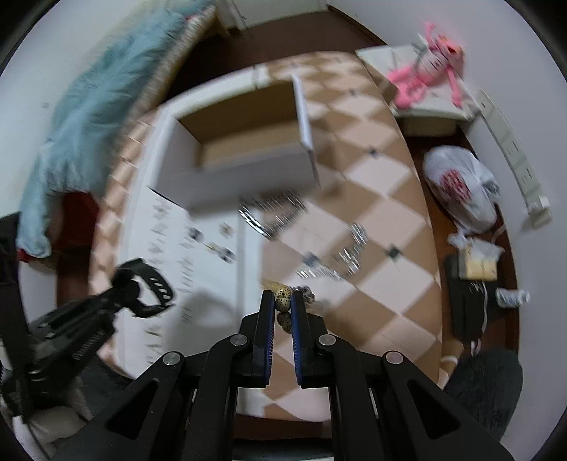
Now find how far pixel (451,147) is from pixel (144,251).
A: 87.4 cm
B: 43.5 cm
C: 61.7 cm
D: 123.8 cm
A
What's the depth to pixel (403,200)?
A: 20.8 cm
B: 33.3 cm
A
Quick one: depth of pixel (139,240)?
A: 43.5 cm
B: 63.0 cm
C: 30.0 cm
C
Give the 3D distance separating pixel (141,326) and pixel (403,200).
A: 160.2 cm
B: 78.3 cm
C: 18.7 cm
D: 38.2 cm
D
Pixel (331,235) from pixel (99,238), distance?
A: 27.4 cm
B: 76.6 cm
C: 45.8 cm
C
